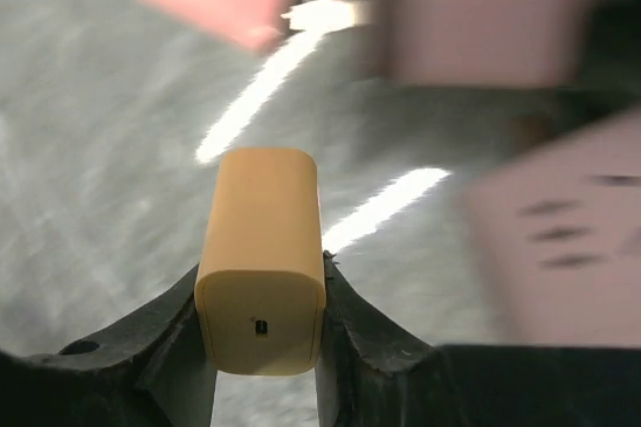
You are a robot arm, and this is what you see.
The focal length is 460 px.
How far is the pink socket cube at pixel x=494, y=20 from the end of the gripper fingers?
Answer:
Something like 9.3 centimeters.
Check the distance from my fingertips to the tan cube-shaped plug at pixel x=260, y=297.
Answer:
About 5.1 centimeters from the tan cube-shaped plug at pixel x=260, y=297.
